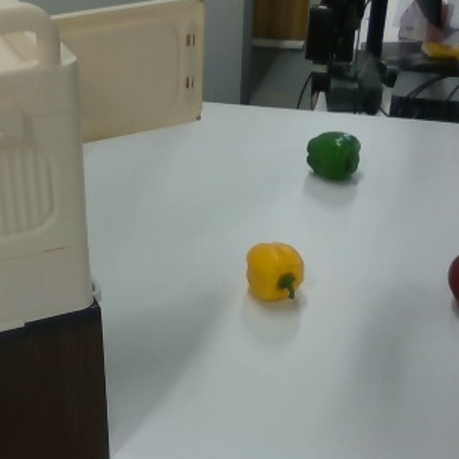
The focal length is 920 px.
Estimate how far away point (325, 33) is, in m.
1.041
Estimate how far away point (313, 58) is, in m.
1.061
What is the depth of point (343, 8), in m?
1.066
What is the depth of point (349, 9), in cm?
106.4
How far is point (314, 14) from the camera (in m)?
1.035
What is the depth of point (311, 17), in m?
1.039
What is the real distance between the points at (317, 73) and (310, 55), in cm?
3.3
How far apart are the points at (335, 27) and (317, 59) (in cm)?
5.1
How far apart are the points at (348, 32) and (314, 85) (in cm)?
10.4
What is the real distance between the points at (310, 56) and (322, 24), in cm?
3.8
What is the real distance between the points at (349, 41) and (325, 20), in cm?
13.1
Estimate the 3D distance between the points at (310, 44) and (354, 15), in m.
0.098
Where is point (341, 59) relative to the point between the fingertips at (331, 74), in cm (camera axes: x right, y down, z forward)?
2.0, -2.8, 2.8
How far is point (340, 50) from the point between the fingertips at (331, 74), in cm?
4.6
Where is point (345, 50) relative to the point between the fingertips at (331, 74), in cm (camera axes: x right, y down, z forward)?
2.1, -3.6, 2.0
